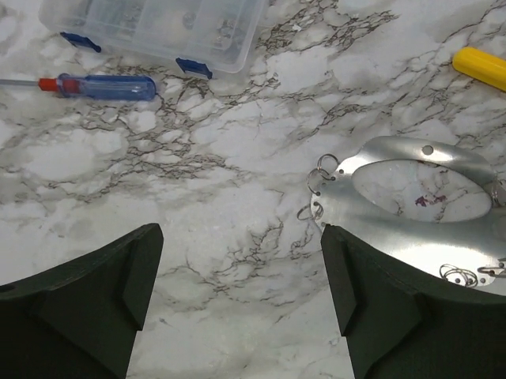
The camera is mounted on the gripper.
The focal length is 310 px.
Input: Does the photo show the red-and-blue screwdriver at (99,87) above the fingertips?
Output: Yes.
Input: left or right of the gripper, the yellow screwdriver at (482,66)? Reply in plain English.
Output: To grasp the yellow screwdriver at (482,66), the jaws have to slide right.
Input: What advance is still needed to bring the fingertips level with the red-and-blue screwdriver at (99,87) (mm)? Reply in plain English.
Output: Counting only the direction the gripper points, the red-and-blue screwdriver at (99,87) is ahead of the jaw tips by 190 mm.
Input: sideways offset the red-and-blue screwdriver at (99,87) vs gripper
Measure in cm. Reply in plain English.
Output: Relative to the jaws, the side-to-side position of the red-and-blue screwdriver at (99,87) is 14.5 cm to the left.
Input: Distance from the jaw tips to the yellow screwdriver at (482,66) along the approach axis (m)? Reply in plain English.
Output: Counting only the direction the gripper points, the yellow screwdriver at (482,66) is ahead of the jaw tips by 0.160 m.
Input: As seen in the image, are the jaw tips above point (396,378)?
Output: Yes.
